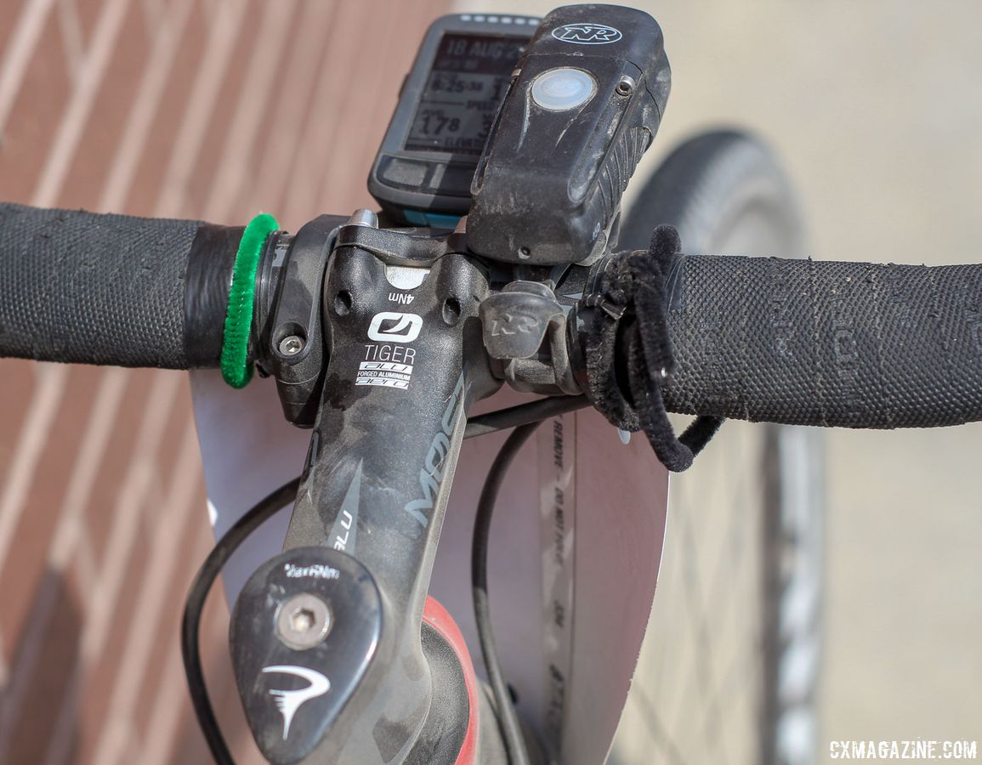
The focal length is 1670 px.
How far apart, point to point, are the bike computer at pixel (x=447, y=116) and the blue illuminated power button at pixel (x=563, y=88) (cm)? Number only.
6.0

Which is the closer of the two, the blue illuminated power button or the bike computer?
blue illuminated power button

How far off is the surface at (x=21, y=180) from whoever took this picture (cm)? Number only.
49.3

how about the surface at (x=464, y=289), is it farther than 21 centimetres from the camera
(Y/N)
Y

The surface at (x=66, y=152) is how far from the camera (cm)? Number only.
52.0

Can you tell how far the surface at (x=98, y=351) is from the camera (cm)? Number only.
34.8

